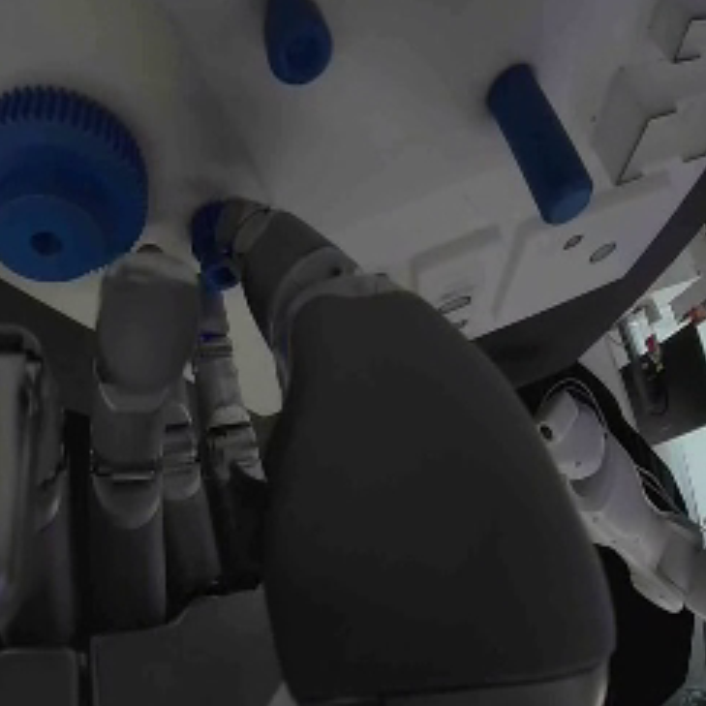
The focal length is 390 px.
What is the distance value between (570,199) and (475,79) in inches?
1.49

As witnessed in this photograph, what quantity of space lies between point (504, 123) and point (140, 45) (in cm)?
10.0

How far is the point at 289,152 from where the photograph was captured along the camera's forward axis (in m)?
0.105

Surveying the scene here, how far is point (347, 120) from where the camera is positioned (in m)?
0.102

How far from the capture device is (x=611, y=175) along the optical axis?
0.154m

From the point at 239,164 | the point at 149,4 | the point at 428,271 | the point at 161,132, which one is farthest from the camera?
the point at 428,271

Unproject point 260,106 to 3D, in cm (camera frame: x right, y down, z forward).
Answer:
(-2.2, -5.0, 8.9)

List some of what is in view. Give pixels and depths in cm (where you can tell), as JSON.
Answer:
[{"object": "blue gear", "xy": [47, 181], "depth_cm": 7.5}, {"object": "small blue peg", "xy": [207, 233]}]

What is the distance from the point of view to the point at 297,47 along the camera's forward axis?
0.215ft

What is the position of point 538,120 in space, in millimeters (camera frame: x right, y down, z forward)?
(53, -51, 96)

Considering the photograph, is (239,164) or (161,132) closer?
(161,132)

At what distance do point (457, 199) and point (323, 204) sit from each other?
0.074 m

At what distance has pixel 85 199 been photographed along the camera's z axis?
0.278ft

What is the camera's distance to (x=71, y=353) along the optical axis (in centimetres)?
18.0

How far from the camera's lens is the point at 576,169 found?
0.092 meters

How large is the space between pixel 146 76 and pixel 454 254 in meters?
0.163

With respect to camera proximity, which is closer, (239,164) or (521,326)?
(239,164)

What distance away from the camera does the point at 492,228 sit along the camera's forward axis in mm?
202
